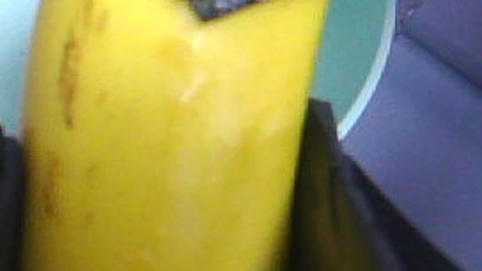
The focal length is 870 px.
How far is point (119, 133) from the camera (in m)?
0.10
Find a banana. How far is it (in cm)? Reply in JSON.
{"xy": [163, 117], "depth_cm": 10.4}
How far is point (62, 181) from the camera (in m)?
0.11
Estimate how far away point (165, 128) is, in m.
0.10
